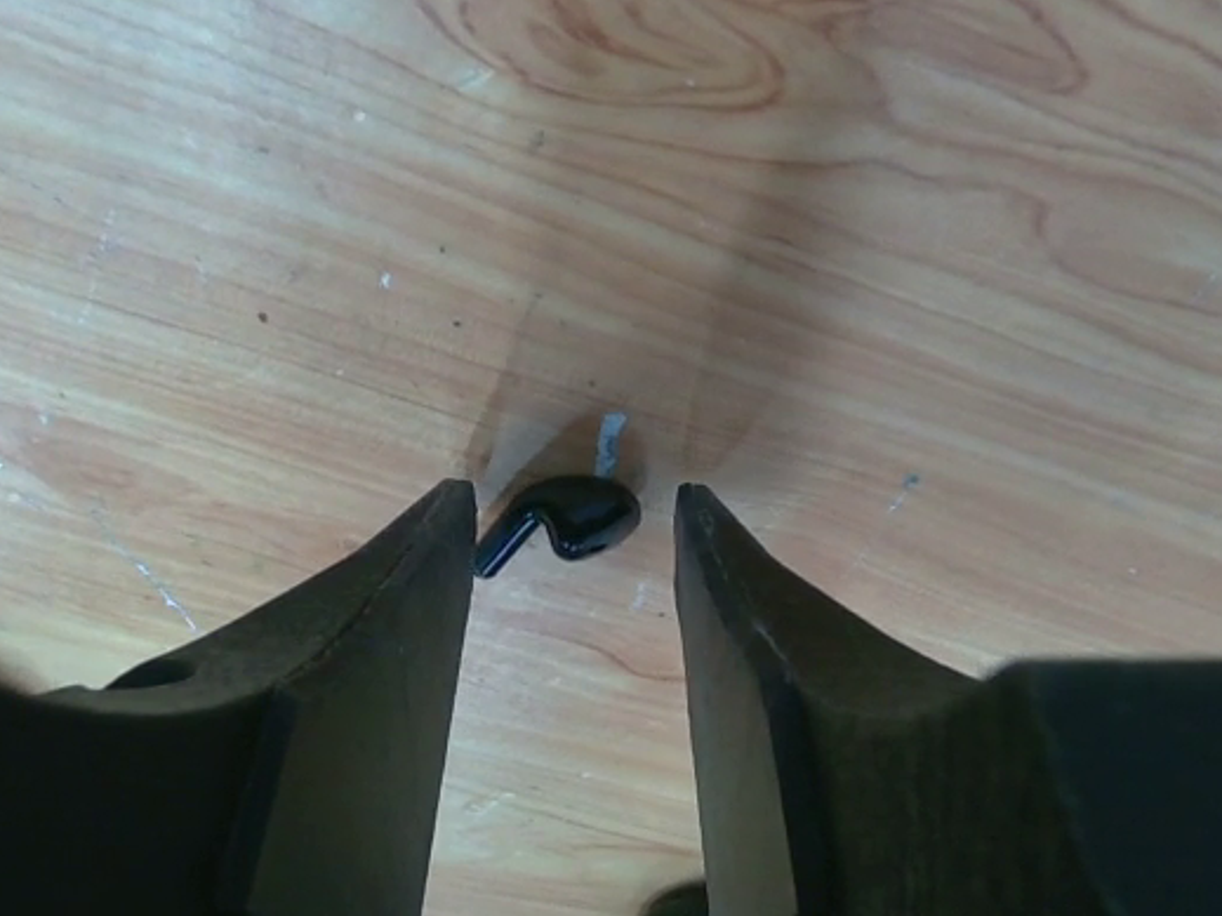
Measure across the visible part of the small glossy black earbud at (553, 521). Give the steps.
True span ≈ 1.3 cm
Opposite edges: (546, 482), (560, 556)
Span in the image = √((560 − 546)² + (556 − 482)²) = 75 px
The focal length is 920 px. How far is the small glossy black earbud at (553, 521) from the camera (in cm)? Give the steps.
Depth = focal length × true span ÷ span in the image = 920 × 1.3 ÷ 75 = 15.9 cm
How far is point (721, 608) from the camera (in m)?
0.096
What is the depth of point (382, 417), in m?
0.148
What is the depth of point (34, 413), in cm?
14.9
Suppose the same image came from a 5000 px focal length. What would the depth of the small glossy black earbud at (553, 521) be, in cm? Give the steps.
Depth = focal length × true span ÷ span in the image = 5000 × 1.3 ÷ 75 = 86.7 cm
